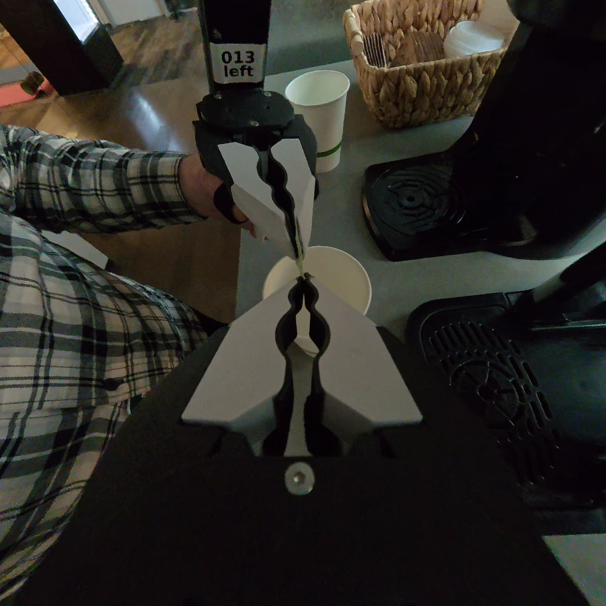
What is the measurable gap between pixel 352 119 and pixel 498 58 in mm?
224

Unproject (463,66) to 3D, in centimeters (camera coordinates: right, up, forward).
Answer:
(22.3, 32.9, 35.3)

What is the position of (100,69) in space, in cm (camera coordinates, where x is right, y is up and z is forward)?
(-244.0, 282.1, 306.8)

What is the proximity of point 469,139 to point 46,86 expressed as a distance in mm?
5362

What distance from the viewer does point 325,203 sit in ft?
1.321

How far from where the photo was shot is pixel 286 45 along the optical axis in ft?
2.080

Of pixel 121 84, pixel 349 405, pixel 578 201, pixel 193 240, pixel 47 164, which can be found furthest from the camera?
pixel 121 84

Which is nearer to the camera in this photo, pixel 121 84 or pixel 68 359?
pixel 68 359

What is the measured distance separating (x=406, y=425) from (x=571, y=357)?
29.2cm

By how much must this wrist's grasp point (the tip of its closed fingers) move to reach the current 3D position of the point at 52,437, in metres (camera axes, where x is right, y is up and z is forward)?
(-0.175, -0.108, 0.024)

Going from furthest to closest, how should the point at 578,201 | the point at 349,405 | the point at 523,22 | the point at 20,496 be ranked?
the point at 578,201
the point at 523,22
the point at 20,496
the point at 349,405

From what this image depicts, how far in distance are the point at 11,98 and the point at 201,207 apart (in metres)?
5.538

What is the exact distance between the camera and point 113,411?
0.725 ft

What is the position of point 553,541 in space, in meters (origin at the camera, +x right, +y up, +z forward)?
(0.200, -0.190, 0.203)

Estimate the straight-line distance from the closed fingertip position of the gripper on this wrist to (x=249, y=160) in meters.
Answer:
0.098

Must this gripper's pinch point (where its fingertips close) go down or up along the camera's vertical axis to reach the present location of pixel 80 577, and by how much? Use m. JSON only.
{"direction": "down", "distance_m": 0.056}

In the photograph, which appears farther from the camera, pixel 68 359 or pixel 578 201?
pixel 578 201

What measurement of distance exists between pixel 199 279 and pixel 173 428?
70.00 inches

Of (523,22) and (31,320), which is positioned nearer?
(31,320)

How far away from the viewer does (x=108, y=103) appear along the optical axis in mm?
2982

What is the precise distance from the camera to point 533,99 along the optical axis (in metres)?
0.300

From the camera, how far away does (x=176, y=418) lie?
64mm

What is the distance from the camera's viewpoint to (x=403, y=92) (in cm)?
38.0

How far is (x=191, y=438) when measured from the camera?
60 millimetres

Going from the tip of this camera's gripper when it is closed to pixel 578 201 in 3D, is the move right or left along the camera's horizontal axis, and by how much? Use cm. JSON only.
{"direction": "right", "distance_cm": 27.0}

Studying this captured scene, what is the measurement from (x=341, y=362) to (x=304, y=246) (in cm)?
10.3

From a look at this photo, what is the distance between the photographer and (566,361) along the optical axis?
242 millimetres
